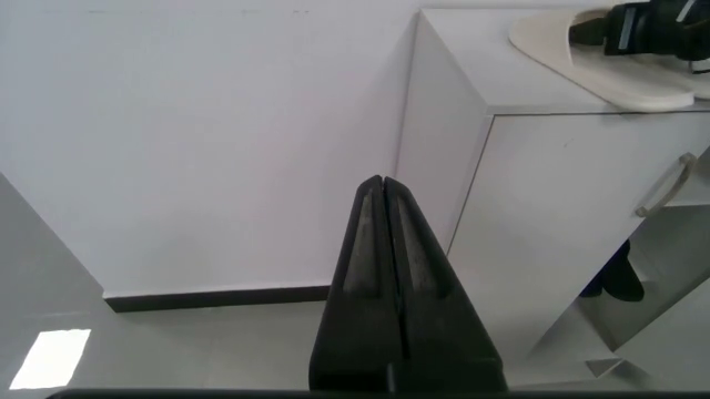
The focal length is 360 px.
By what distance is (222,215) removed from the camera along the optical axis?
0.685 meters

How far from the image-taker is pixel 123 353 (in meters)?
0.825

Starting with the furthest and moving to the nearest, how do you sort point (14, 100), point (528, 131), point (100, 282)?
point (100, 282), point (14, 100), point (528, 131)

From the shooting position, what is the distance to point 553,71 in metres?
0.349

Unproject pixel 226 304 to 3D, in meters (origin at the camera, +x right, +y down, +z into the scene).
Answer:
(-0.319, 0.248, 0.898)

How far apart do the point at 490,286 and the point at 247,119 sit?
1.426 feet

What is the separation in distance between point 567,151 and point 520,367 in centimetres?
65.0

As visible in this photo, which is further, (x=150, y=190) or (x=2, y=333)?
(x=2, y=333)

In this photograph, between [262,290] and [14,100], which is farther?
[262,290]

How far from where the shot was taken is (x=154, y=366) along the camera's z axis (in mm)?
807

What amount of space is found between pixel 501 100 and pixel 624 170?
0.171 meters

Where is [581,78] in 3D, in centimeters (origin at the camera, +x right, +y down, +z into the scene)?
(20.9, -11.7, 32.8)

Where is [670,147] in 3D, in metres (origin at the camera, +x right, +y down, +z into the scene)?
(0.311, -0.056, 0.351)

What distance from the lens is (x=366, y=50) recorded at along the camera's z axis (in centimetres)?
48.0

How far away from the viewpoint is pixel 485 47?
1.243ft

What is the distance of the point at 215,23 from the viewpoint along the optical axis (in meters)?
0.440

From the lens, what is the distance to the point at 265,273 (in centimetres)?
83.4

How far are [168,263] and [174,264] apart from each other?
1.4 centimetres

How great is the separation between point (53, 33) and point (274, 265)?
0.549 meters

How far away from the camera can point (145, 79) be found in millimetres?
481

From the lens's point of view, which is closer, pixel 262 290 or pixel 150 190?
pixel 150 190

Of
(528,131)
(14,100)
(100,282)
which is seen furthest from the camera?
(100,282)

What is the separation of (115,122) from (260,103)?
0.701 ft
